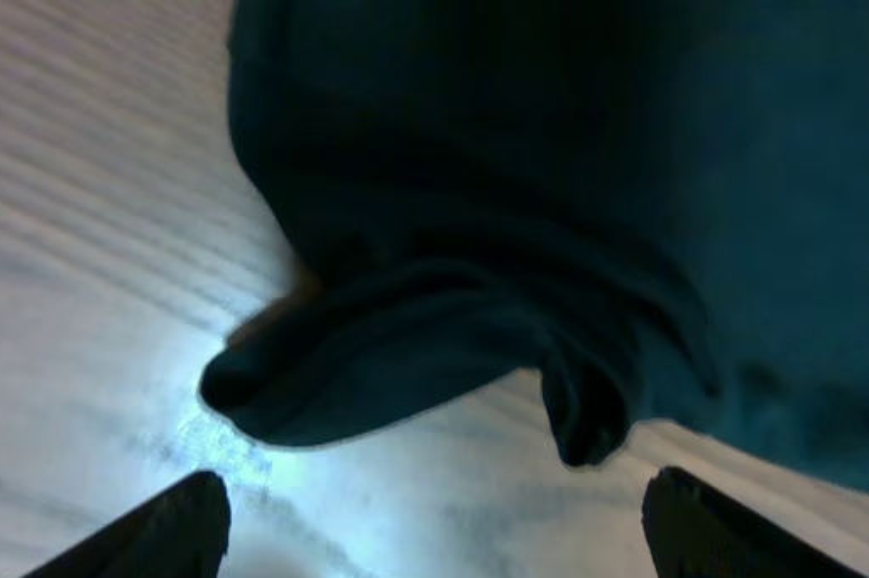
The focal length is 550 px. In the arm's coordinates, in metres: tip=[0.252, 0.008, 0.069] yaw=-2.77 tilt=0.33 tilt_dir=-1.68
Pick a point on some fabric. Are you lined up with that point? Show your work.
Fabric: at (557, 174)
Spot straight below the gripper: (398, 378)
Gap right in the picture ~ 0.051 m
Gap up in the picture ~ 0.061 m
Picture right, in the arm's axes = (cos(yaw), sin(yaw)) = (cos(-2.77), sin(-2.77)) = (-0.932, -0.363)
Picture up, in the arm's axes = (-sin(yaw), cos(yaw)) = (0.363, -0.932)
Move = gap right * picture right + gap up * picture up = 0.051 * (-0.932, -0.363) + 0.061 * (0.363, -0.932) = (-0.025, -0.075) m
New position = tip + move = (0.252, 0.008) + (-0.025, -0.075) = (0.227, -0.067) m
Distance to move = sqrt((-0.025)**2 + (-0.075)**2) = 0.079 m
Lined up (within 0.02 m)? 0.079 >= 0.02, so no
